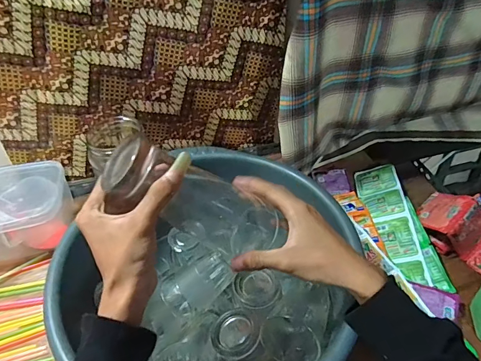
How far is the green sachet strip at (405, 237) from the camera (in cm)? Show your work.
Edges: (371, 168), (430, 286)
Actual size ≈ 21.6 cm
Size in the image = √((430 − 371)² + (286 − 168)²) = 132 px
Focal length ≈ 390 px
Distance from the camera = focal length × actual size / size in the image = 390 × 21.6 / 132 = 63.8 cm
